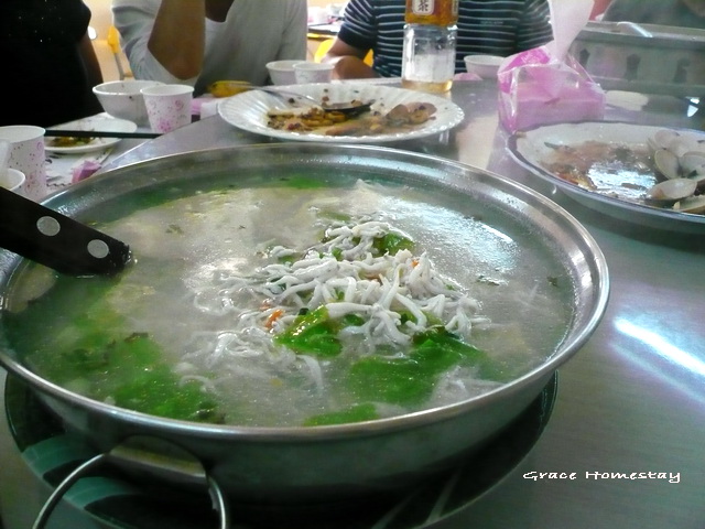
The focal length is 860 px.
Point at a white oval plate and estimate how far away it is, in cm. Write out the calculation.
Position in the image: (342, 92)
Edges: (218, 109), (463, 114)
Size in the image = √((463 - 218)² + (114 - 109)²) = 245 px
Actual size ≈ 29.1 cm
Depth = focal length · actual size / size in the image = 860 · 29.1 / 245 = 102.1 cm
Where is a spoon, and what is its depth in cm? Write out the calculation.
Position in the image: (316, 103)
Edges: (249, 87), (368, 109)
Size in the image = √((368 - 249)² + (109 - 87)²) = 121 px
Actual size ≈ 14.4 cm
Depth = focal length · actual size / size in the image = 860 · 14.4 / 121 = 102.3 cm
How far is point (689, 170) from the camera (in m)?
0.816
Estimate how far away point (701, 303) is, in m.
0.694
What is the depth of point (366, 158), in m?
0.802
